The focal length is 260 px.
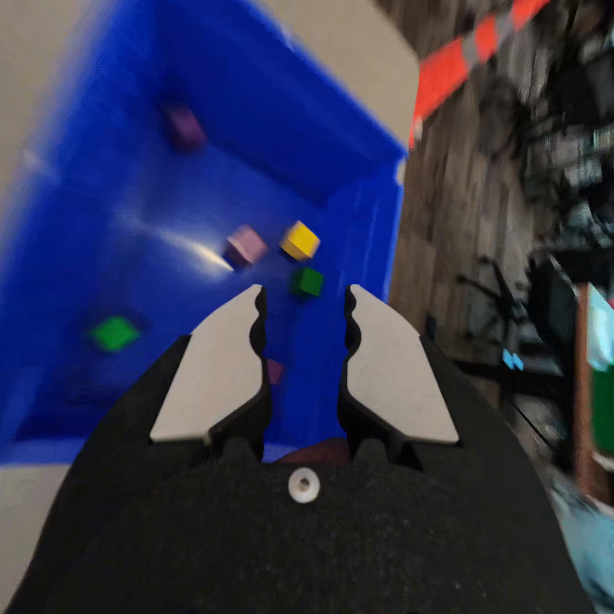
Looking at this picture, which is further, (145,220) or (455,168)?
(455,168)

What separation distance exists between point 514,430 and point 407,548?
9.247ft

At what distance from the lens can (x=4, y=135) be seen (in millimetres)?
173

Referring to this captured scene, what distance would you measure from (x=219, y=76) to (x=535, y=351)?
2430 millimetres

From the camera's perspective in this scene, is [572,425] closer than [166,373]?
No

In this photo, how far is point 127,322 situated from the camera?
0.20 m

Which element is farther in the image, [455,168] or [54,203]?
[455,168]

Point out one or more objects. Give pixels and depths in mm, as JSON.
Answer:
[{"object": "blue bin", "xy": [139, 206], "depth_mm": 212}, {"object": "darker purple cube", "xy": [186, 128], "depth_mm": 213}, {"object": "dark green cube", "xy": [308, 281], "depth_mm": 263}, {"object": "pale purple cube", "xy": [246, 246], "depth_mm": 230}, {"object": "brighter green cube", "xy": [114, 333], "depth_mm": 182}, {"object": "pale table", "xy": [19, 498], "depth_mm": 170}]

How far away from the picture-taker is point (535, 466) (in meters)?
2.25

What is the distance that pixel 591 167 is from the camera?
3257mm

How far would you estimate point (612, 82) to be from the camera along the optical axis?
163.4 centimetres

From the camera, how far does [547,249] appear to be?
155.1 centimetres

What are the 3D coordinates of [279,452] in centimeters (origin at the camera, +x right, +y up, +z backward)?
(-2.3, -11.9, -21.1)

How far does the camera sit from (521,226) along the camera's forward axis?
7.895ft

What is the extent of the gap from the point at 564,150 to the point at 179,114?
462.1 centimetres

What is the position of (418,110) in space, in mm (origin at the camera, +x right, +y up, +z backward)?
(581, 1028, -1346)

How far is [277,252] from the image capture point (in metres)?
0.28

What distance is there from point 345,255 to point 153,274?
0.18 metres
